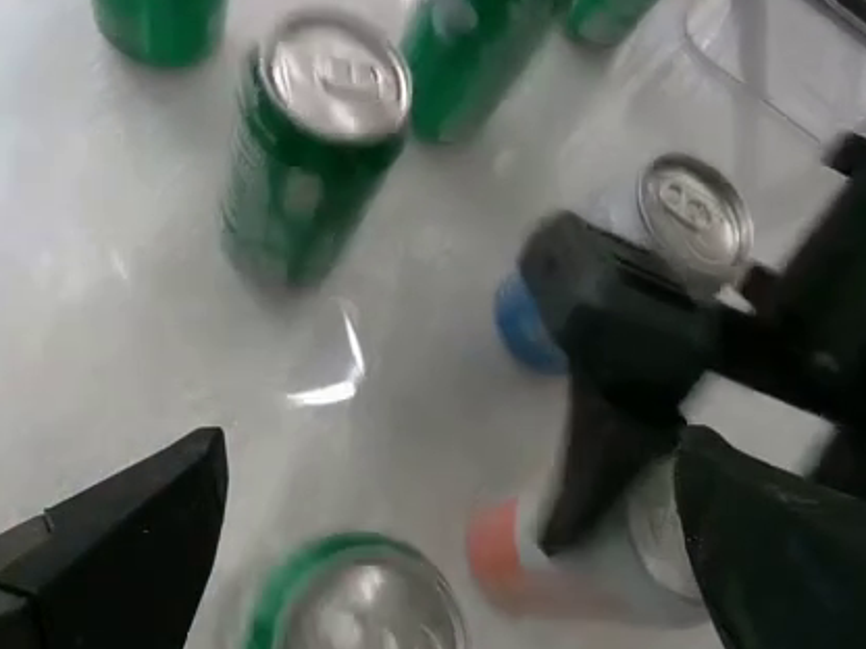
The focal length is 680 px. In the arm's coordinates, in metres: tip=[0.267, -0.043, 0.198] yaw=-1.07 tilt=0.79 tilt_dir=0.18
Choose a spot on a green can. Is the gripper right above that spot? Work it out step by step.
Green can: pixel (357, 631)
Spot straight below the gripper: (326, 534)
Error right in the image ≈ 0.008 m
Error up in the image ≈ -0.026 m
Image right, in the arm's axes = (cos(yaw), sin(yaw)) = (cos(-1.07), sin(-1.07)) = (0.480, -0.877)
Image up, in the arm's axes = (-sin(yaw), cos(yaw)) = (0.877, 0.480)
Move = error right × image right + error up × image up = 0.008 × (0.480, -0.877) + (-0.026) × (0.877, 0.480) = (-0.019, -0.019) m
New position = tip + move = (0.267, -0.043) + (-0.019, -0.019) = (0.248, -0.062) m
Distance to move = √((-0.019)² + (-0.019)²) = 0.027 m
Lined up (within 0.02 m)? 0.027 ≥ 0.02, so no
